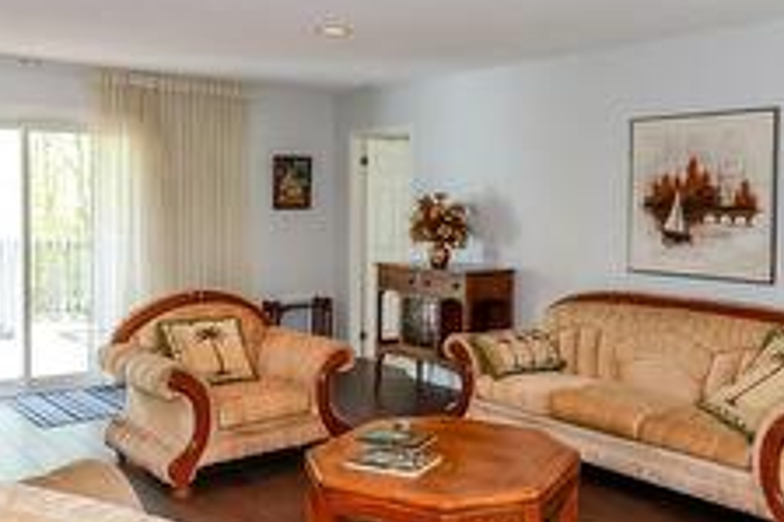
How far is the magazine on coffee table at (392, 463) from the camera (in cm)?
312.0
